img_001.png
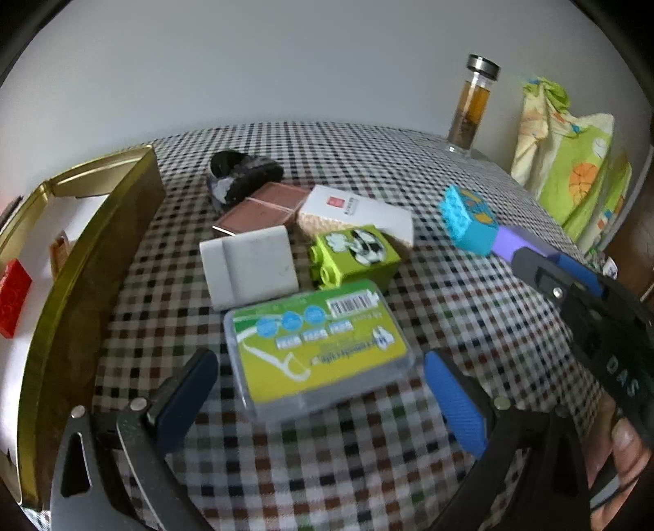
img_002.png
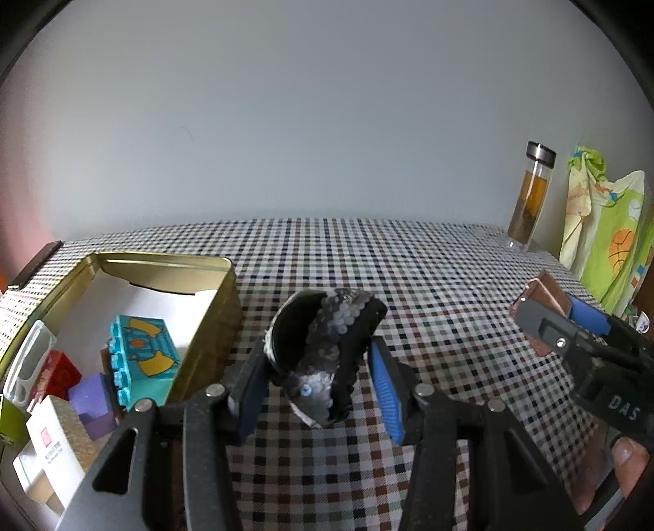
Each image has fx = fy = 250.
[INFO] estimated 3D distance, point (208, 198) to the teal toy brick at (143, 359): 31.2 centimeters
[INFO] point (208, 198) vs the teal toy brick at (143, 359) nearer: the teal toy brick at (143, 359)
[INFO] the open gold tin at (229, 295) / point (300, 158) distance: 25.5 centimeters
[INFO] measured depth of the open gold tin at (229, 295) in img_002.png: 17.1 centimeters
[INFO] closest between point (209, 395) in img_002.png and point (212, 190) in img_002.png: point (209, 395) in img_002.png
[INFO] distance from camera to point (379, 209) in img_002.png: 40.0 centimeters
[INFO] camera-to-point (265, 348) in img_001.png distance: 9.5 centimeters
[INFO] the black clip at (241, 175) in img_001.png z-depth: 17.4 centimeters
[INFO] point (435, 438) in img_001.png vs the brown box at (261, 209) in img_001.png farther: the brown box at (261, 209) in img_001.png
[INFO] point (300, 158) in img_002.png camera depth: 33.9 centimeters
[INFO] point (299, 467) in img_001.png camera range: 8.5 centimeters
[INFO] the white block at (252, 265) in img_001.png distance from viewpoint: 12.0 centimeters
